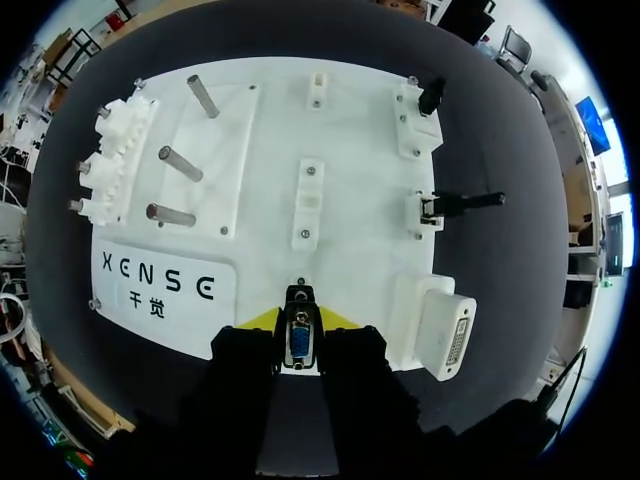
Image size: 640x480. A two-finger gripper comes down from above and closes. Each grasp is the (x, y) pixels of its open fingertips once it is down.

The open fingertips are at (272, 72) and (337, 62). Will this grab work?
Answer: No

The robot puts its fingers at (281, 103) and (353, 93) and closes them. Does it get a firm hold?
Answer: Yes

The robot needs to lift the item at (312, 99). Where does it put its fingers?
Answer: [[296, 88], [340, 96]]

